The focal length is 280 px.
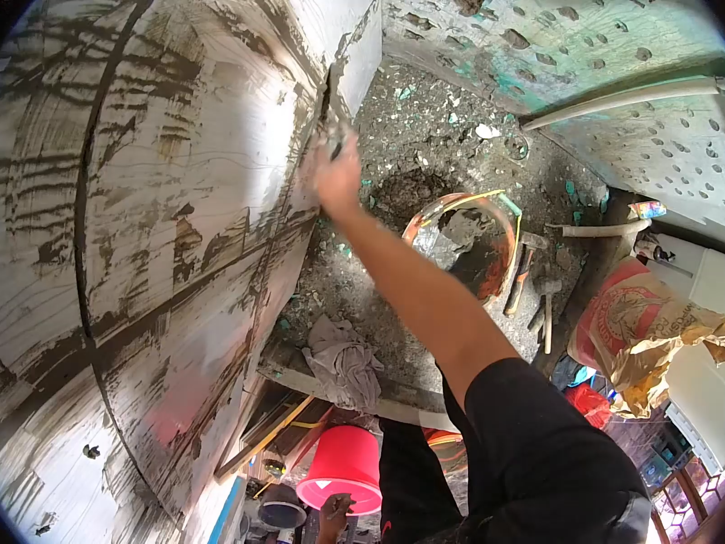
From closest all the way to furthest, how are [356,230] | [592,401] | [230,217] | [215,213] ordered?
[215,213], [230,217], [356,230], [592,401]

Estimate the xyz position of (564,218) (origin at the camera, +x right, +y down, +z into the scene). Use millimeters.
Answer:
(664, -178, 730)

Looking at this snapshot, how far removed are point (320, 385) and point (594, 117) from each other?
1.016 m

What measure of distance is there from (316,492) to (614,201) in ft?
5.093

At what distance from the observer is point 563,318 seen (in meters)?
0.809

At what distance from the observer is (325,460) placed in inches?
35.80

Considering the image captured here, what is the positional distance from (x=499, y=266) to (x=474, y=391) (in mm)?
487

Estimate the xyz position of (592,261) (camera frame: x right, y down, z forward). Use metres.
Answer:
(0.778, -0.040, 0.706)

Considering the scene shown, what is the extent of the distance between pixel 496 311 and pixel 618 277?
0.423m

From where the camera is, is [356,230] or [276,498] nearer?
[356,230]

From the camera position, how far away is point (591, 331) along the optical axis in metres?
0.556

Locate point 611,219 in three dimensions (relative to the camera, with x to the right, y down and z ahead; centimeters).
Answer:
(84.1, -18.1, 65.1)

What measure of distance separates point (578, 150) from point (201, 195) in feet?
3.044

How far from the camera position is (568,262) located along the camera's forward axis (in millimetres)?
760

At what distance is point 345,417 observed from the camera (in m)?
1.058

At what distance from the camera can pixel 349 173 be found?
35.6 cm

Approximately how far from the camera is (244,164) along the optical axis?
9.81 inches

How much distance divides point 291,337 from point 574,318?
0.973 m

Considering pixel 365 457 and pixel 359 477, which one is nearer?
pixel 359 477

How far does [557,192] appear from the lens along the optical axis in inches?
27.80

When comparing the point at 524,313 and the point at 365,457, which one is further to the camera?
the point at 365,457

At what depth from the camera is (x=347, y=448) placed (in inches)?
37.49

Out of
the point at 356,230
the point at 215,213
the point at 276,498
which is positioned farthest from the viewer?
the point at 276,498
